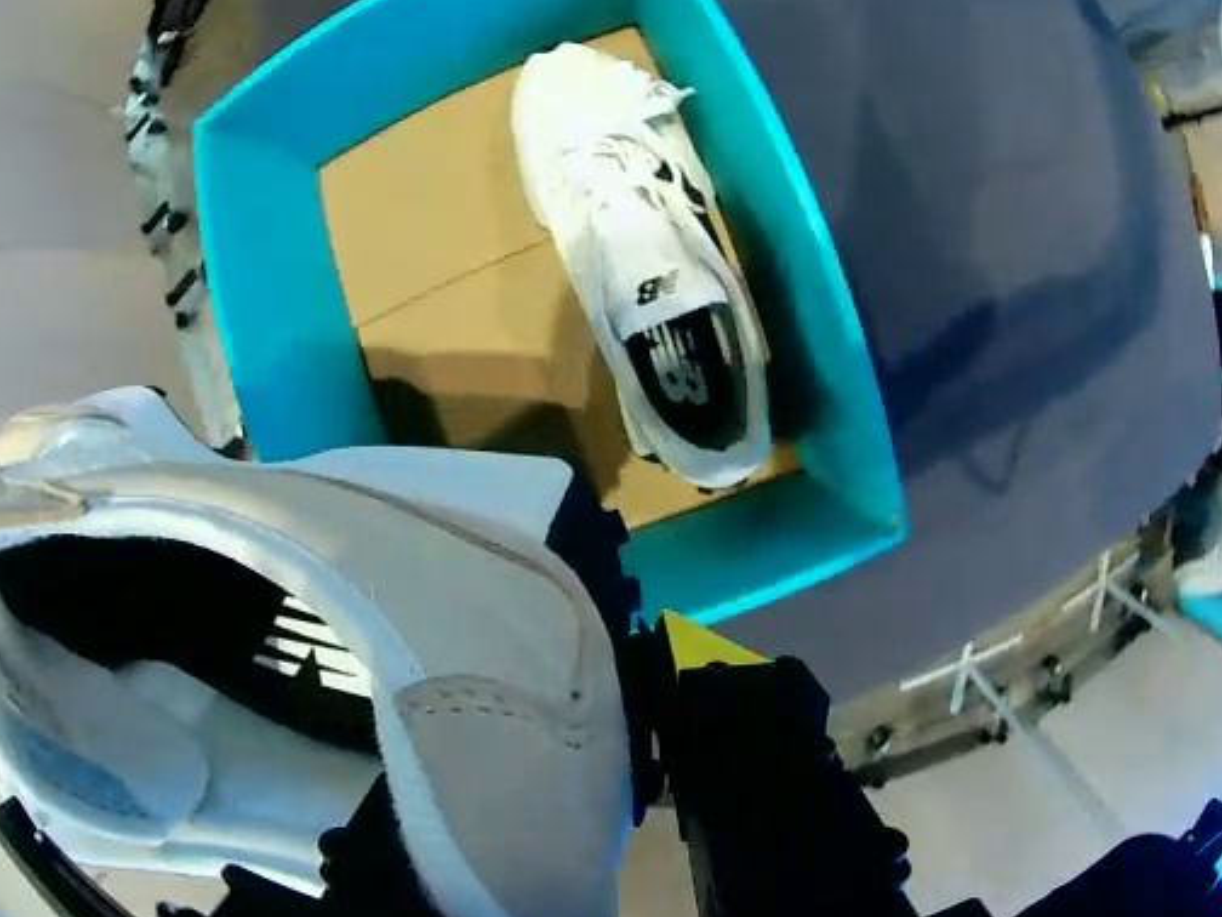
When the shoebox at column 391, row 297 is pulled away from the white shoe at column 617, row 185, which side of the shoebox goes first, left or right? left
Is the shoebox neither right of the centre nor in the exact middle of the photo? yes
